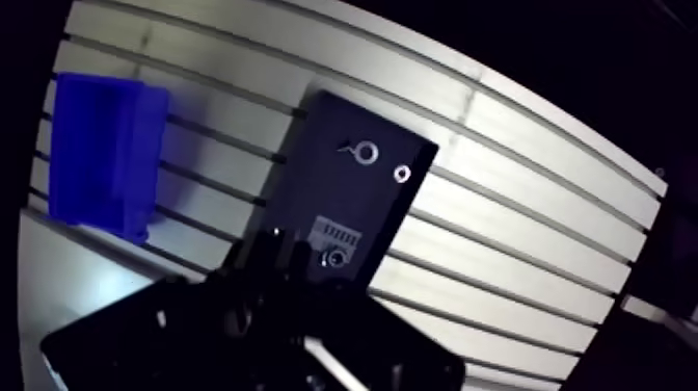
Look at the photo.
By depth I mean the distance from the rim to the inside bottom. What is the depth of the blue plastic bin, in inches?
about 2.9 in
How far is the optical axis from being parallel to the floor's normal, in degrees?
about 13 deg
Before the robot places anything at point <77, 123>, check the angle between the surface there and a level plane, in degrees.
about 82 deg
